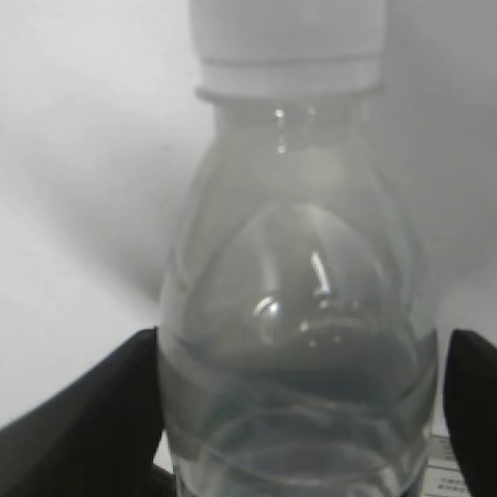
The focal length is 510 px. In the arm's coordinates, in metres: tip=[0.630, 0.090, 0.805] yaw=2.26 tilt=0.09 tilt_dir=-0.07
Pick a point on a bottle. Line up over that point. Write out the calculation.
Bottle: at (294, 312)
Where the gripper would land: (305, 339)
Gap right in the image: about -0.003 m
Gap up in the image: about 0.005 m
Image right, in the arm's axes = (cos(yaw), sin(yaw)) = (cos(2.26), sin(2.26)) = (-0.636, 0.772)
Image up, in the arm's axes = (-sin(yaw), cos(yaw)) = (-0.772, -0.636)
Move = gap right * image right + gap up * image up = -0.003 * (-0.636, 0.772) + 0.005 * (-0.772, -0.636) = (-0.002, -0.005) m
Target = tip + move = (0.630, 0.090) + (-0.002, -0.005) = (0.628, 0.085) m
Distance to move = sqrt((-0.002)^2 + (-0.005)^2) = 0.005 m
Lined up to begin with (within 0.02 m)? 0.005 < 0.02, so yes
